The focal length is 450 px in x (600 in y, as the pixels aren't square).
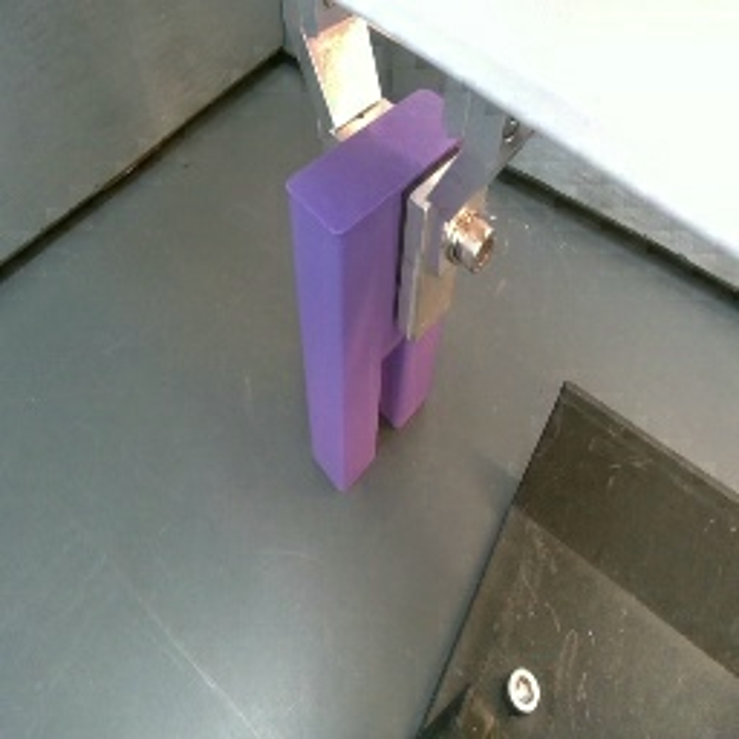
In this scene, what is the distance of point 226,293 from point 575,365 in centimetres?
17.4

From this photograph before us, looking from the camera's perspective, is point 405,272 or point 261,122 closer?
point 405,272

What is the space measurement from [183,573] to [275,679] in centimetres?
4.6

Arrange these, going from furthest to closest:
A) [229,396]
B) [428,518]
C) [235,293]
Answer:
[235,293], [229,396], [428,518]

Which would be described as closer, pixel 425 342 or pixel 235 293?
pixel 425 342

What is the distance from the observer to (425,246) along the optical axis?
0.420ft

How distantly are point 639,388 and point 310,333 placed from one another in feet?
0.520

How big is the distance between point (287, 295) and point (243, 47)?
0.166m

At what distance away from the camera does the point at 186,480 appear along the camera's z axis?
0.183 metres

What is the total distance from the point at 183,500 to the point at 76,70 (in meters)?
0.194

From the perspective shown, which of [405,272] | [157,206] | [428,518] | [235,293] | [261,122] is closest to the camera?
[405,272]

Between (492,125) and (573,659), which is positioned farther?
(573,659)

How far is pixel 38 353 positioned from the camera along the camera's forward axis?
0.687 ft

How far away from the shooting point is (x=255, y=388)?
0.669 ft

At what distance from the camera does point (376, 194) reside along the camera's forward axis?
0.396 feet

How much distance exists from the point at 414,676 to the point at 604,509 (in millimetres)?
81

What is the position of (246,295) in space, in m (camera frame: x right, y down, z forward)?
(-0.058, -0.029, 0.229)

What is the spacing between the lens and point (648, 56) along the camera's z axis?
0.190 feet

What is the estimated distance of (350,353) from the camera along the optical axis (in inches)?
5.79

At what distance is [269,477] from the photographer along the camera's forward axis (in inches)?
7.27

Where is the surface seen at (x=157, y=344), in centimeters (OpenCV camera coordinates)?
(-9.6, -1.0, 21.4)

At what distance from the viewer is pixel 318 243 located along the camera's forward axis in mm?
121

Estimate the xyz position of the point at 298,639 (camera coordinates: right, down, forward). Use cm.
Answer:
(-2.2, 7.0, 15.7)
